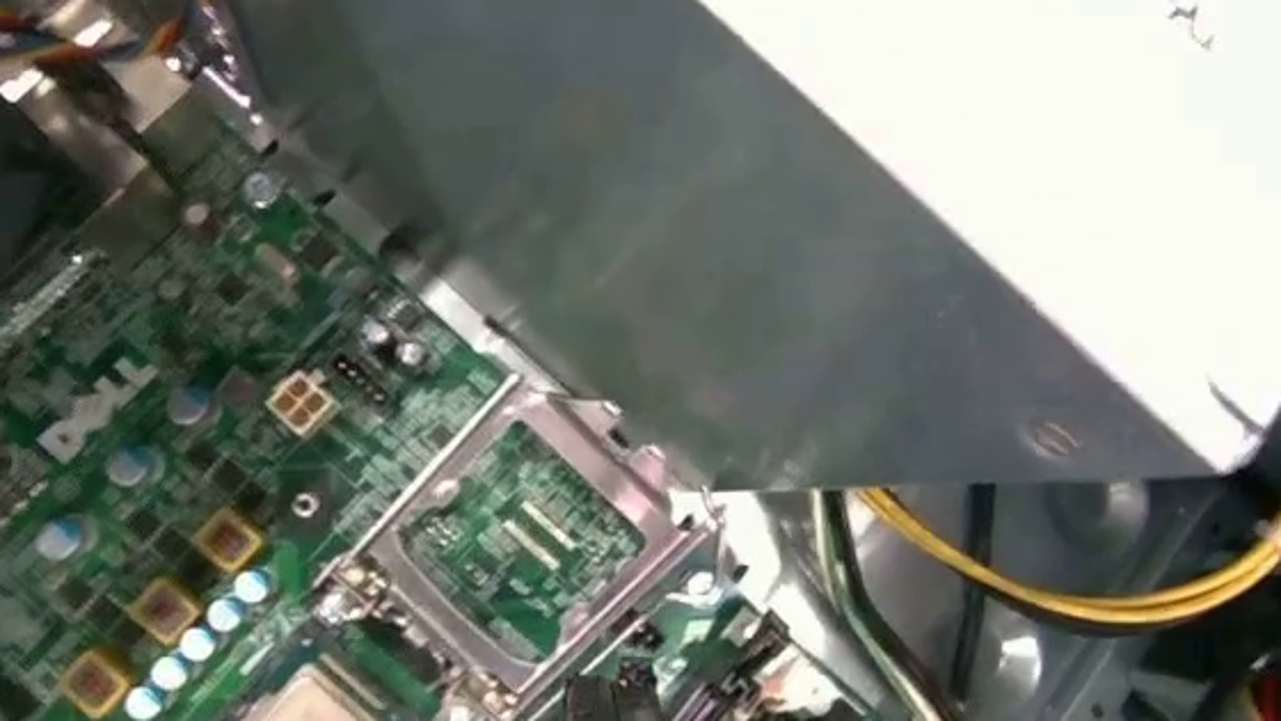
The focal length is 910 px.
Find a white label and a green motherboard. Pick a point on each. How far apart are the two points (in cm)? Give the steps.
White label: pixel (65, 438), depth ≈ 18.8 cm
Green motherboard: pixel (172, 426), depth ≈ 19.3 cm
Difference in the image plane ≈ 2.1 cm
Depth difference = 19.3 - 18.8 = 0.5 cm
Total distance = √(difference in the image plane² + depth difference²) = √(2.1² + 0.5²) = 2.2 cm
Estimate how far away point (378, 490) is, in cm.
19.7
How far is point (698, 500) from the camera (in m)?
0.20
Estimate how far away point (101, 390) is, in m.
0.19
